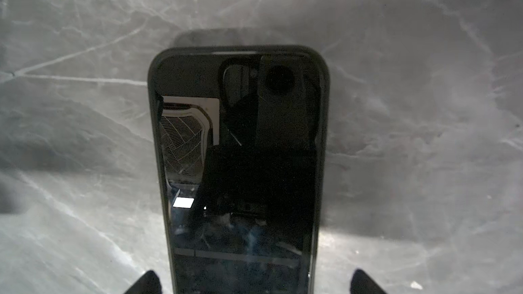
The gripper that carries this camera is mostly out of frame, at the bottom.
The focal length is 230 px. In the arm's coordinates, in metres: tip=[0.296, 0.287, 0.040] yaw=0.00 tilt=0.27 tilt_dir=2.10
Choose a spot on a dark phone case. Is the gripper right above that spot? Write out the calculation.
Dark phone case: pixel (153, 138)
Spot straight below the gripper: (254, 254)
Error right in the picture ~ -0.047 m
Error up in the picture ~ 0.052 m
Picture right, in the arm's axes = (cos(yaw), sin(yaw)) = (cos(0.00), sin(0.00)) = (1.000, 0.000)
Picture up, in the arm's axes = (-sin(yaw), cos(yaw)) = (0.000, 1.000)
Move = error right * picture right + error up * picture up = -0.047 * (1.000, 0.000) + 0.052 * (0.000, 1.000) = (-0.047, 0.052) m
New position = tip + move = (0.296, 0.287) + (-0.047, 0.052) = (0.249, 0.339) m
Length of the move = sqrt((-0.047)**2 + 0.052**2) = 0.070 m
Lined up (within 0.02 m)? 0.070 >= 0.02, so no
